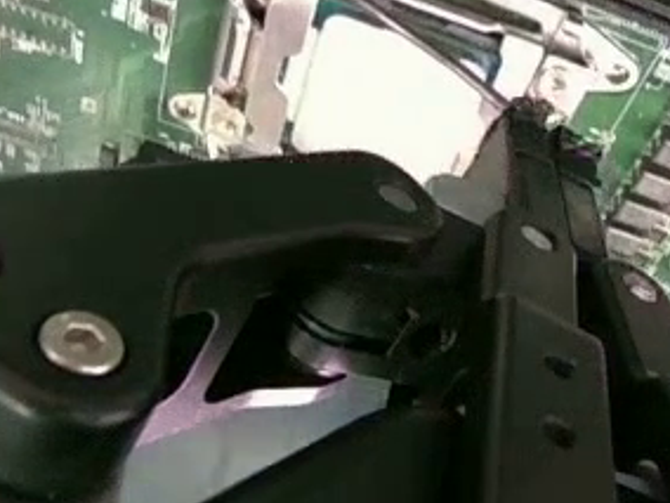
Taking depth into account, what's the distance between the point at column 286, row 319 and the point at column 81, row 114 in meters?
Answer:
Approximately 0.166 meters
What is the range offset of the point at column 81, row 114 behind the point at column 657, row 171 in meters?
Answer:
Approximately 0.041 meters
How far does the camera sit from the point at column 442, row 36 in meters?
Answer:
Approximately 0.207 meters
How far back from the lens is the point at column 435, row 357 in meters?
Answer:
Approximately 0.105 meters
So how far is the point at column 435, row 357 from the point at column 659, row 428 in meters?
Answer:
Approximately 0.026 meters
